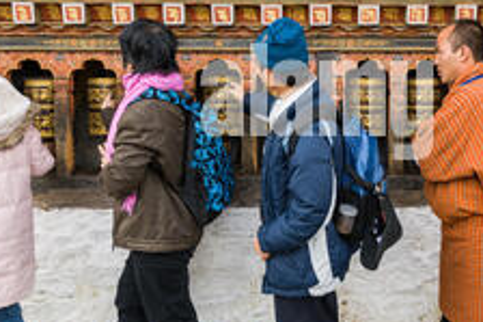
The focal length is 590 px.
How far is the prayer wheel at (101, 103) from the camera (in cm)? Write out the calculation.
Edges: (101, 77), (101, 137)
True size ≈ 35.2 cm
Apparent size = 137 - 77 = 60 px
Depth = focal length · true size / apparent size = 590 · 35.2 / 60 = 346.1 cm
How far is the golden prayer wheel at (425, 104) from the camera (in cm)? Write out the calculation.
Edges: (412, 76), (412, 133)
True size ≈ 33.0 cm
Apparent size = 133 - 76 = 57 px
Depth = focal length · true size / apparent size = 590 · 33.0 / 57 = 341.6 cm
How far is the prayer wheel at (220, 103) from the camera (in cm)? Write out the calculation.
Edges: (222, 78), (222, 136)
True size ≈ 33.9 cm
Apparent size = 136 - 78 = 58 px
Depth = focal length · true size / apparent size = 590 · 33.9 / 58 = 344.8 cm
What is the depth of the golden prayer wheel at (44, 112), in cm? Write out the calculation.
Edges: (41, 77), (44, 139)
True size ≈ 36.3 cm
Apparent size = √((44 - 41)² + (139 - 77)²) = 62 px
Depth = focal length · true size / apparent size = 590 · 36.3 / 62 = 345.4 cm
